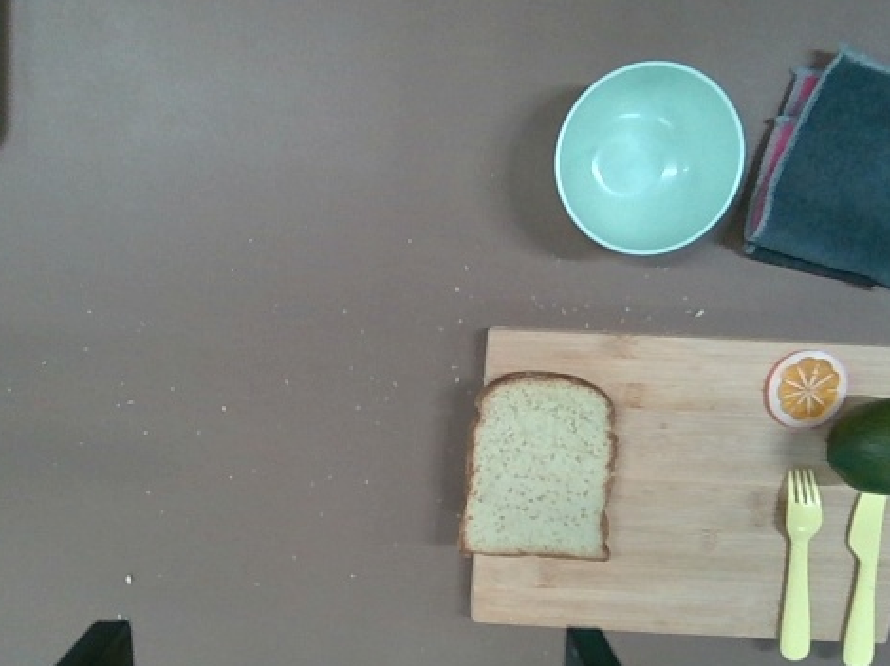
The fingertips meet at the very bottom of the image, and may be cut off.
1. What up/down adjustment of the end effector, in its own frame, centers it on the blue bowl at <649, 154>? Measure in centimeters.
17.2 centimeters up
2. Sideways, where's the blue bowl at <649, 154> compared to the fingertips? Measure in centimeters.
18.4 centimeters right
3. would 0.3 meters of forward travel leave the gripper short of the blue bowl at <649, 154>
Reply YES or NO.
YES
